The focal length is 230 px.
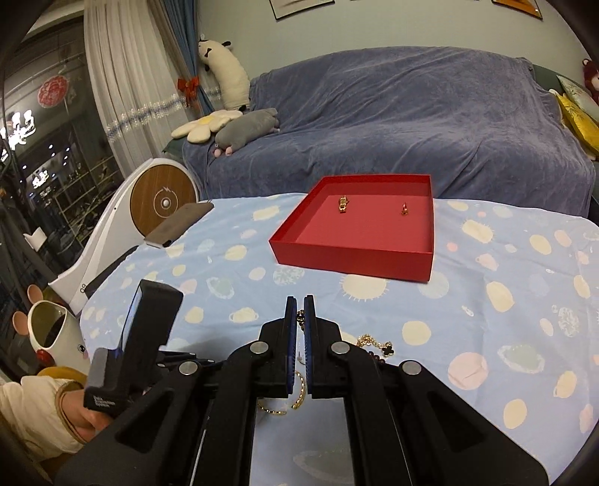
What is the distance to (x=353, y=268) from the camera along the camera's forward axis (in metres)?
0.312

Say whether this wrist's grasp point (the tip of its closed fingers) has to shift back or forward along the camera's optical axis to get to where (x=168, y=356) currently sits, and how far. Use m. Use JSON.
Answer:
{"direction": "forward", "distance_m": 0.059}

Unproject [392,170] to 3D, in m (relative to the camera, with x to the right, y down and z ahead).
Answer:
(0.351, -0.276, 0.798)

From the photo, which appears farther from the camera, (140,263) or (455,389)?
(140,263)

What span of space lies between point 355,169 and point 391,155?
0.157m

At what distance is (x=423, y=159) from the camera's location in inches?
28.46

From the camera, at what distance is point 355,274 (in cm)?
31.9

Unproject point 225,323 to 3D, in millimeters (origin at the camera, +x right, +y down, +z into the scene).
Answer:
(-106, 115, 302)

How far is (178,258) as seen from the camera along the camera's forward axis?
47.9 cm

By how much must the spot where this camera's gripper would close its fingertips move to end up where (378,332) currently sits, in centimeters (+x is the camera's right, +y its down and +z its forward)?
(8.9, 6.6, 11.0)

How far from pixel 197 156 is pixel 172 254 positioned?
0.988m

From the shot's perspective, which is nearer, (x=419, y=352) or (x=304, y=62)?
(x=419, y=352)

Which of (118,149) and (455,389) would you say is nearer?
(455,389)

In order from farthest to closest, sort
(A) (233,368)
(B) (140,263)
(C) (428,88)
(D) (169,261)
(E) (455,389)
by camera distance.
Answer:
(C) (428,88), (B) (140,263), (D) (169,261), (E) (455,389), (A) (233,368)

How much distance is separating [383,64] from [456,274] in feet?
4.233

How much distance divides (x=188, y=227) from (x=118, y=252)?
0.695 meters

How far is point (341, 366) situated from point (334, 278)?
0.254 m

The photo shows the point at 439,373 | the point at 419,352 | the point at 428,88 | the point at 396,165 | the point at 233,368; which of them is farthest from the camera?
the point at 428,88

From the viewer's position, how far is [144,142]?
1256 millimetres

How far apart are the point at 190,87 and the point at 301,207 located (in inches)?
67.57

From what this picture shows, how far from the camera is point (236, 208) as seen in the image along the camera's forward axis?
0.600 m

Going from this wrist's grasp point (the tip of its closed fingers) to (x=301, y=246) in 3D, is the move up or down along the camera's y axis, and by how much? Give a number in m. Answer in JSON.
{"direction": "up", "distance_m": 0.031}

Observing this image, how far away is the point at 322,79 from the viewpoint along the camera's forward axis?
120.4cm

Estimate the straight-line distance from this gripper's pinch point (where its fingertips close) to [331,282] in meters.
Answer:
0.197

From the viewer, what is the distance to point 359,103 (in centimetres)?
105.1

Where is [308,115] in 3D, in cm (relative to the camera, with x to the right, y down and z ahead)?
(5.3, -77.8, 125.9)

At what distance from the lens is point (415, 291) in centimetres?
26.7
